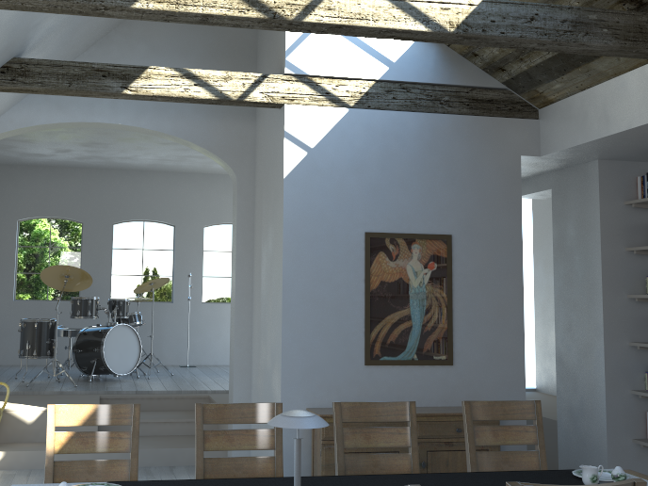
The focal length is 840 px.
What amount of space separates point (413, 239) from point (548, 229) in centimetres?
385

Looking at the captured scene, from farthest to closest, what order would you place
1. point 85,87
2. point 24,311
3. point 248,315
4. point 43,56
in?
point 24,311
point 248,315
point 43,56
point 85,87

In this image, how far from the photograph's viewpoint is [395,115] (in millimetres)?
6849

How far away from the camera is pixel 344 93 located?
6761mm

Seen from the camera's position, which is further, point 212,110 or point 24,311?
point 24,311

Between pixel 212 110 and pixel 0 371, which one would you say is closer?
pixel 212 110

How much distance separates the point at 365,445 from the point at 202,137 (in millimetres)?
3986

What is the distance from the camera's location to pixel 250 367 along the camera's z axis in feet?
25.2

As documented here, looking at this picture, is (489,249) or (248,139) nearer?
(489,249)

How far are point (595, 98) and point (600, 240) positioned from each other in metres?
1.41

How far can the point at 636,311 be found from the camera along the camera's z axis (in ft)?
24.0

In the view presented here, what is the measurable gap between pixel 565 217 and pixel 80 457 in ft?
16.1

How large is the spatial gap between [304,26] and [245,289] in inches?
137

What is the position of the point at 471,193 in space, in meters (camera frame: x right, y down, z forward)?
(1.21, -0.41, 6.98)

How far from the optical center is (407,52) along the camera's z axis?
6909mm

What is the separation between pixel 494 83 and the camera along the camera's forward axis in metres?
7.10

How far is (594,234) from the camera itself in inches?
289

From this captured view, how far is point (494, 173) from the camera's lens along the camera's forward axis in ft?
23.1

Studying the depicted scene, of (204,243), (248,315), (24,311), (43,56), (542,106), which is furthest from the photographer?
(204,243)

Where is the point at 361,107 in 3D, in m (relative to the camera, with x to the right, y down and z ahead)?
(0.30, -1.10, 6.80)

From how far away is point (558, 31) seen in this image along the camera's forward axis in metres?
5.05

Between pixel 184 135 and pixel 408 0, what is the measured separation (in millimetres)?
3389

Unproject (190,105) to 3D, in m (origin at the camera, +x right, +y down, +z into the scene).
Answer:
(-1.24, -1.28, 7.69)
